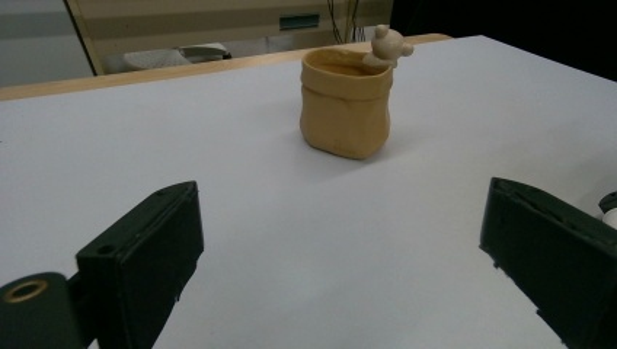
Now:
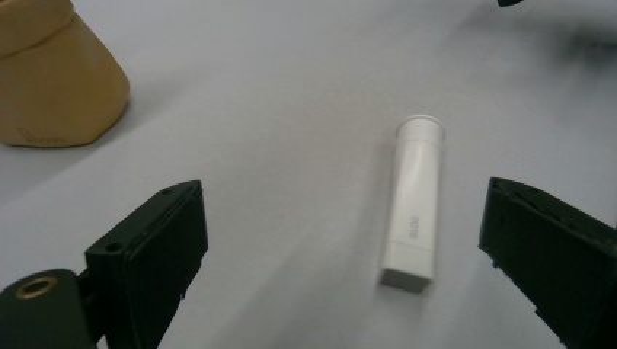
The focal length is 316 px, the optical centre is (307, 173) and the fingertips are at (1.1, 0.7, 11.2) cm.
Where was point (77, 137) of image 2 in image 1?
[362, 154]
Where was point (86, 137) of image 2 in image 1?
[365, 155]
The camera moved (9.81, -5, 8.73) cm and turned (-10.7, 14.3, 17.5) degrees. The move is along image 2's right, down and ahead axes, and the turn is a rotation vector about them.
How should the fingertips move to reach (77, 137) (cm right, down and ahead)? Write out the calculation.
Match in image 1: (362, 154)
Lens distortion: small
Corrected for the turn = (362, 154) rotated by (10.7, -14.3, -17.5) degrees = (266, 90)
Disparity in x = 266 − 77 = 189 px
Pixels from centre = 266 − 307 = -41 px
Depth = (focal length × move right − pixels from centre × move ahead) ÷ disparity = (316 × 9.81 − (-41) × 8.73) ÷ 189 = (3099.96 − (-357.93)) ÷ 189 = 3457.89 ÷ 189 = 18.3 cm
Right of the camera = (x − centre x) × depth ÷ focal length = (77 − 307) × 18.3 ÷ 316 = -13.3 cm
Down from the camera = (y − centre y) × depth ÷ focal length = (137 − 173) × 18.3 ÷ 316 = -2.1 cm
Offset = (right, down, depth) − fingertips = (-13.3, -2.1, 18.3) − (1.1, 0.7, 11.2) = (-14.4, -2.8, 7.1) cm
Between the fingers? no
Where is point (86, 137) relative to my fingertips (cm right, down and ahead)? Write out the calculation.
Match in image 1: (365, 155)
Lens distortion: small
Corrected for the turn = (365, 155) rotated by (10.7, -14.3, -17.5) degrees = (270, 91)
Disparity in x = 270 − 86 = 184 px
Pixels from centre = 270 − 307 = -37 px
Depth = (focal length × move right − pixels from centre × move ahead) ÷ disparity = (316 × 9.81 − (-37) × 8.73) ÷ 184 = (3099.96 − (-323.01)) ÷ 184 = 3422.97 ÷ 184 = 18.6 cm
Right of the camera = (x − centre x) × depth ÷ focal length = (86 − 307) × 18.6 ÷ 316 = -13.0 cm
Down from the camera = (y − centre y) × depth ÷ focal length = (137 − 173) × 18.6 ÷ 316 = -2.1 cm
Offset = (right, down, depth) − fingertips = (-13.0, -2.1, 18.6) − (1.1, 0.7, 11.2) = (-14.1, -2.8, 7.4) cm
Between the fingers? no
